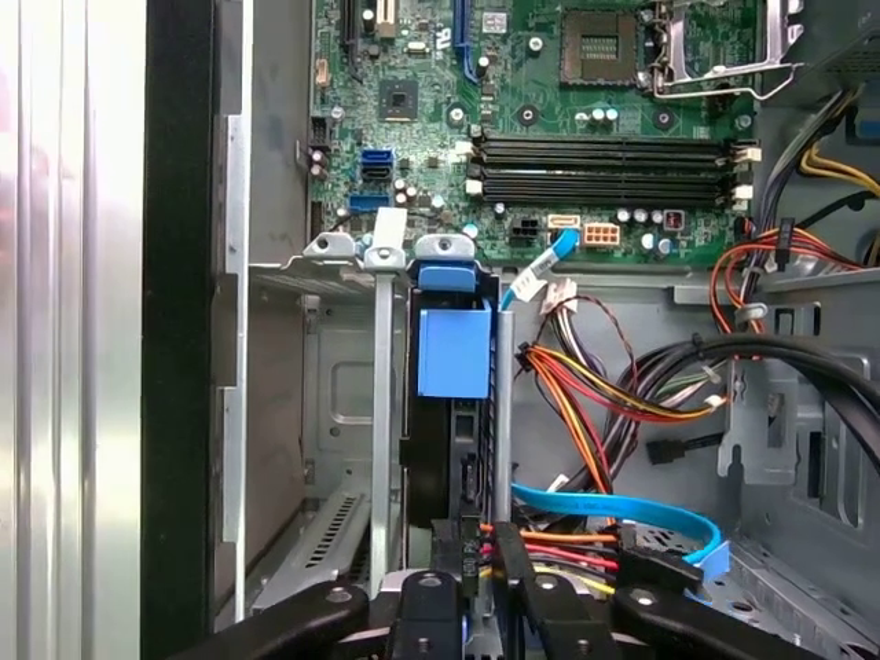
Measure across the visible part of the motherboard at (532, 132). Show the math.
Actual size ≈ 24.0 cm
Edge pixels: (311, 130), (751, 135)
Size in pixels = sqrt((751 - 311)^2 + (135 - 130)^2) = 440 px
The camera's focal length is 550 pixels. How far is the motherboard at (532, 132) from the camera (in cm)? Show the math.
Depth = focal length * actual size / size in pixels = 550 * 24.0 / 440 = 30.0 cm
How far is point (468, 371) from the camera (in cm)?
16.1
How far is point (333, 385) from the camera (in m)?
0.316
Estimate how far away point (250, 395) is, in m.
0.220
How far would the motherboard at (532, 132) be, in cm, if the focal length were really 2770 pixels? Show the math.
Depth = focal length * actual size / size in pixels = 2770 * 24.0 / 440 = 151.1 cm
